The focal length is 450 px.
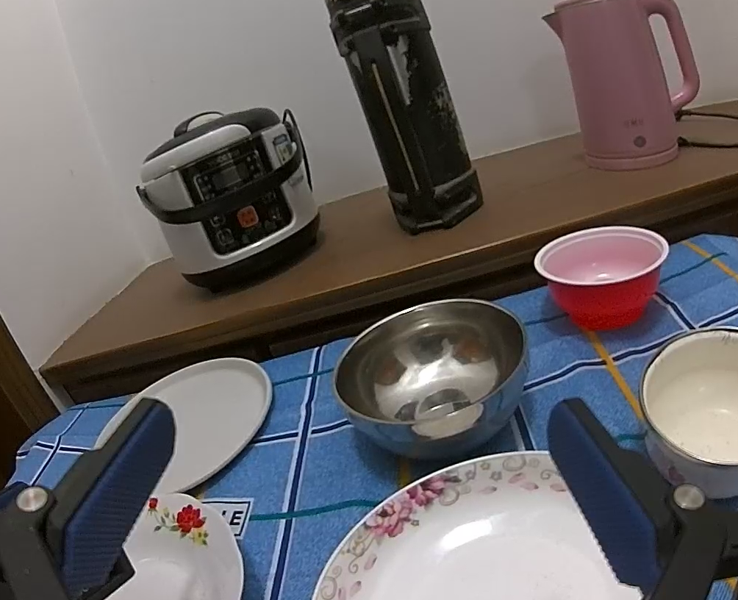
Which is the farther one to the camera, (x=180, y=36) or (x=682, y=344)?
(x=180, y=36)

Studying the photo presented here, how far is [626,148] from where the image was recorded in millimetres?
477

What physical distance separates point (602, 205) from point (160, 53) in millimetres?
789

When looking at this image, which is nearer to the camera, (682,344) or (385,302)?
(682,344)

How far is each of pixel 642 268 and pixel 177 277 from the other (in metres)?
0.676

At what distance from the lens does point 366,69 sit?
0.423 m

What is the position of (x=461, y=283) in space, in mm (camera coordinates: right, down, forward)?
(93, -16, 449)

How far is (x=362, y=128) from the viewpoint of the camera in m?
0.758

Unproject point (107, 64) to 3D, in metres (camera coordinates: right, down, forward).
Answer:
(-0.524, -0.465, 0.698)

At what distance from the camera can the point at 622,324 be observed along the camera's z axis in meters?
0.319

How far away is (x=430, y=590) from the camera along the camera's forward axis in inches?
7.47

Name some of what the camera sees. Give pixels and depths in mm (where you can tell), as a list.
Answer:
- steel bowl (430, 378): 317 mm
- red bowl (600, 276)
- white enamel bowl (724, 410): 204 mm
- red-flower plate (180, 587): 224 mm

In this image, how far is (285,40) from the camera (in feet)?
2.260

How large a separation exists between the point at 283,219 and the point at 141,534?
0.388 m

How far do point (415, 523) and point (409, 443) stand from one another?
0.151 feet

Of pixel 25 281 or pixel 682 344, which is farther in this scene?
pixel 25 281

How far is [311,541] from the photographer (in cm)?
24.4

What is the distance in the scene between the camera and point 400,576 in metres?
0.201
